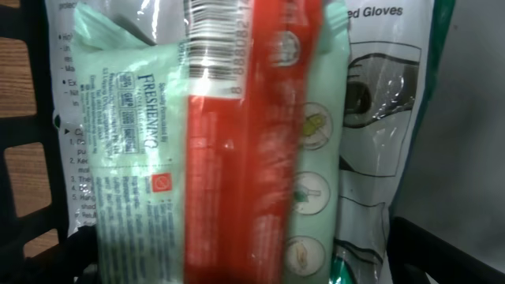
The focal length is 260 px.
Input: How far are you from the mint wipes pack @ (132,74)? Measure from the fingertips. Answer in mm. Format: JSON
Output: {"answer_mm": 67}
